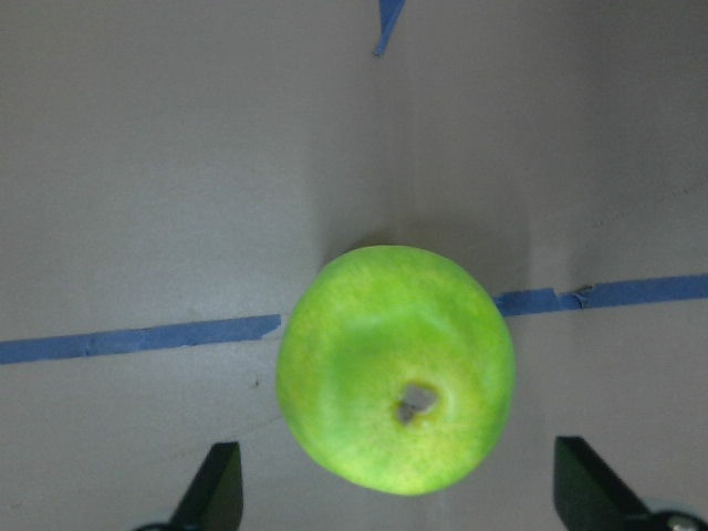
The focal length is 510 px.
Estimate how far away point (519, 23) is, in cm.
18.4
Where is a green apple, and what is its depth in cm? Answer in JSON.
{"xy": [394, 381], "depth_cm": 14.8}
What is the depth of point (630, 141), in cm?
19.0
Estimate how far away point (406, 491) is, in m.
0.155
